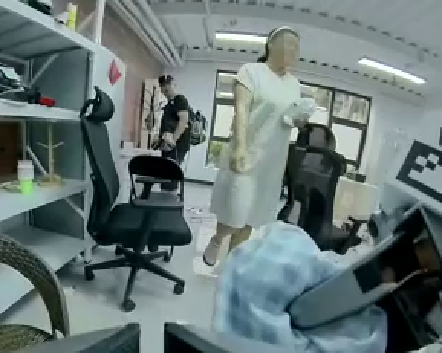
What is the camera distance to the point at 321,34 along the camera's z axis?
3.577 meters

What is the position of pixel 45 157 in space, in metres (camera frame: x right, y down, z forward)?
(-1.211, -0.174, 1.323)

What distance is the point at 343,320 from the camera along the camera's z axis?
15.3 cm

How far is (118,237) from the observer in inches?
41.43

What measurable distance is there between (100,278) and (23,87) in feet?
3.883

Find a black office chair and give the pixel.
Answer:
[138,217]

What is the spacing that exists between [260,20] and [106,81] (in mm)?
2671

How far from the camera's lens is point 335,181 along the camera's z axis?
1404 mm

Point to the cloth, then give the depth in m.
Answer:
(291,292), 0.173 m

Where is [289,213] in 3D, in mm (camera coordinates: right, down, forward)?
(484, 245, 1655)

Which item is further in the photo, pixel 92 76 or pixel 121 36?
pixel 121 36

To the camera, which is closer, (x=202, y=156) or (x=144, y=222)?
(x=144, y=222)

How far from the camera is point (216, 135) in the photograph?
519.7cm

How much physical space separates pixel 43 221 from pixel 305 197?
1.907 metres

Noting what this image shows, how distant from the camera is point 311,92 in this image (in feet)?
16.951

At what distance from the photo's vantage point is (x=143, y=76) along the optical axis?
3746 mm

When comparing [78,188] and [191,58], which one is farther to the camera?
[191,58]

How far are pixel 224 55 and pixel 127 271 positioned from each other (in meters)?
4.755

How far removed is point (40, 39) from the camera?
3.034ft
